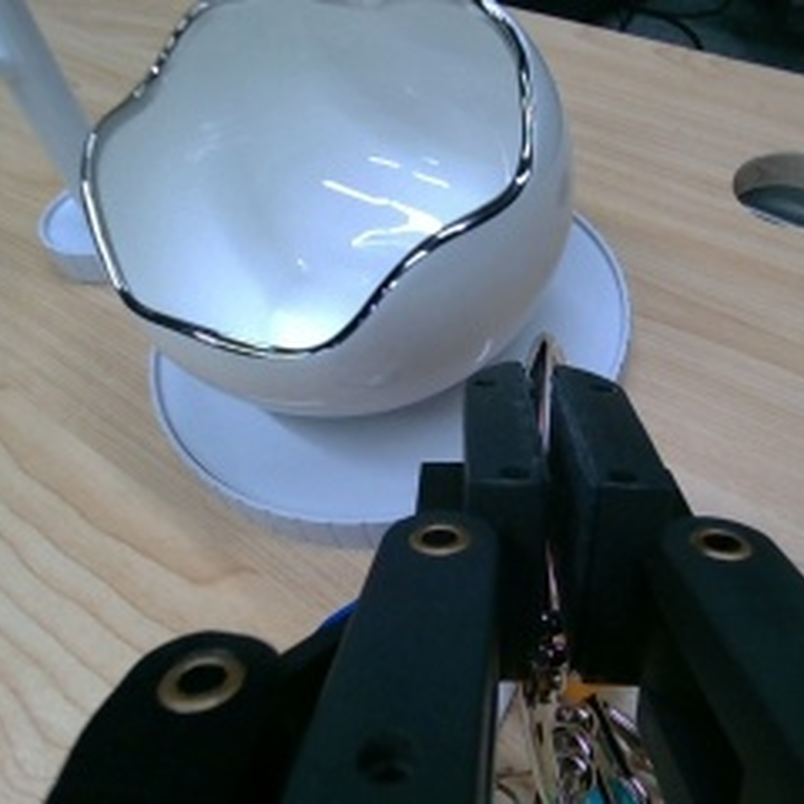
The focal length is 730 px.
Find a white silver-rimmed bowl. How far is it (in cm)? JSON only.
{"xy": [329, 159], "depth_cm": 24.9}
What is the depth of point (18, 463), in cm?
25.0
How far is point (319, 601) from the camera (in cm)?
21.0
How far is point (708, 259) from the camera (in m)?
0.280
